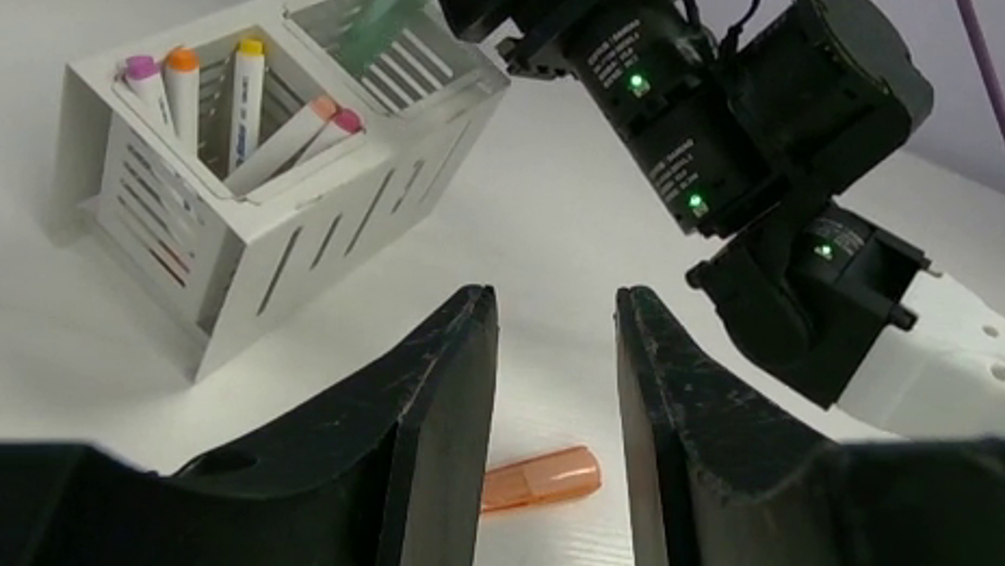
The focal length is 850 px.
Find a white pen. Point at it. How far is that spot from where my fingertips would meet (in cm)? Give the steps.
Where the fingertips would meet: pixel (553, 300), depth ≈ 14.9 cm
White pen: pixel (250, 63), depth ≈ 40.1 cm
Ahead = object depth - fingertip depth = 40.1 - 14.9 = 25.2 cm
Right of the fingertips ≈ -15.4 cm
Down from the fingertips ≈ -8.4 cm
Straight-line distance = √(ahead² + right² + down²) = √(25.2² + (-15.4)² + (-8.4)²) = 30.7 cm
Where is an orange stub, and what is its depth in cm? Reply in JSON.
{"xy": [564, 476], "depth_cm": 46.4}
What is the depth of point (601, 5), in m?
0.350
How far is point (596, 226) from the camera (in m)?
0.607
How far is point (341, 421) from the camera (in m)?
0.085
